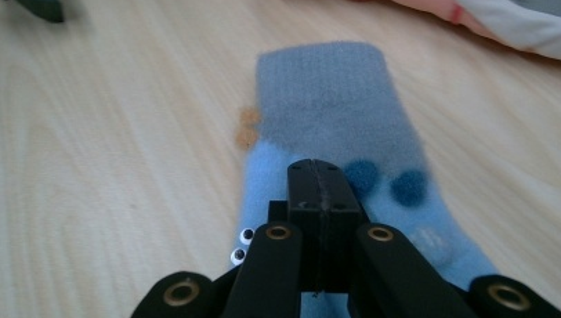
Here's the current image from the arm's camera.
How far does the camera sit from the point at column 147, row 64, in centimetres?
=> The depth is 14.9 centimetres.
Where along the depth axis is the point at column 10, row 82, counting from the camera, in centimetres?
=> 14.9 centimetres.
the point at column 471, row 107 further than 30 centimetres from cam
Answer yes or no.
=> No.
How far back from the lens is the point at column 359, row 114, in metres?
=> 0.124 metres from the camera.
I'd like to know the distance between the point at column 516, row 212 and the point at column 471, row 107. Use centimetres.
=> Best guess: 4.7 centimetres.
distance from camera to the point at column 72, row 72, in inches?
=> 5.9 inches or so.
